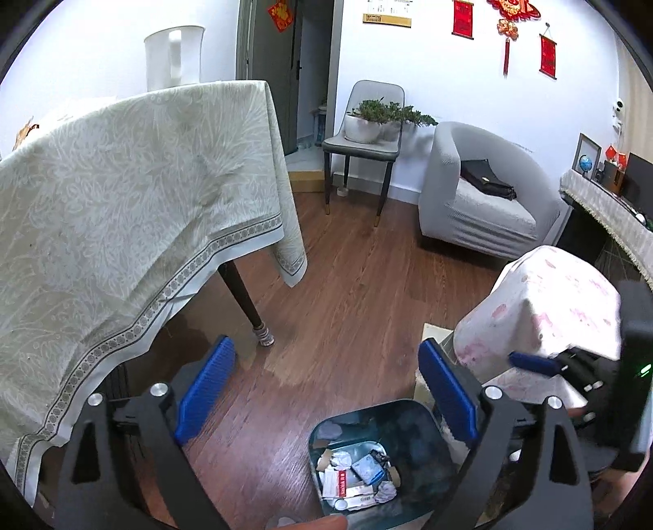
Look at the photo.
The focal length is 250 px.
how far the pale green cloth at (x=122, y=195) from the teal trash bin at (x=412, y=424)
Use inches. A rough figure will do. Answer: Best guess: 23 inches.
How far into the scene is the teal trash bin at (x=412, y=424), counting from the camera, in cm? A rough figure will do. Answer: I'd say 41 centimeters.
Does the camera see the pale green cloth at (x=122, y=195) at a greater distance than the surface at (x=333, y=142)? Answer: No.
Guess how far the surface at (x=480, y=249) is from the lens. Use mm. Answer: The depth is 1072 millimeters.
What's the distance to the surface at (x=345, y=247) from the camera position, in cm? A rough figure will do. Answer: Around 121 centimeters.
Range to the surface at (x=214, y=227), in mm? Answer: Somewhere near 345 millimeters.
